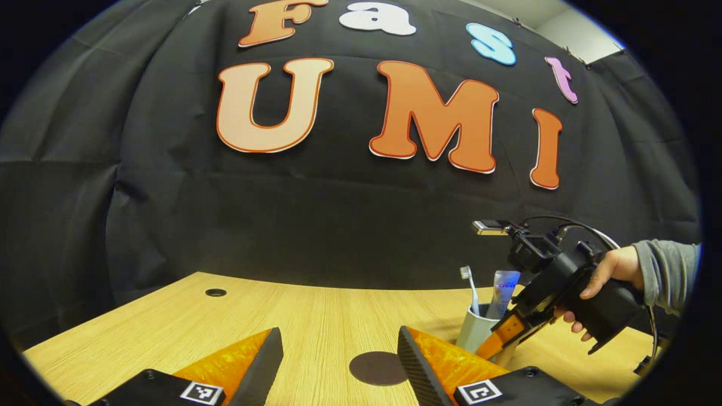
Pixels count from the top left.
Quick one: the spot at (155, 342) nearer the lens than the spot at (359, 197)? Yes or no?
Yes.
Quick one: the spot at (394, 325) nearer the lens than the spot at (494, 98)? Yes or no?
Yes.
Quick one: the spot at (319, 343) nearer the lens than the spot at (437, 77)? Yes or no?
Yes.
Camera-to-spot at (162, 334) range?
25.6 cm.
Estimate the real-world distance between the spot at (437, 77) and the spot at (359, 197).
46.5 cm.
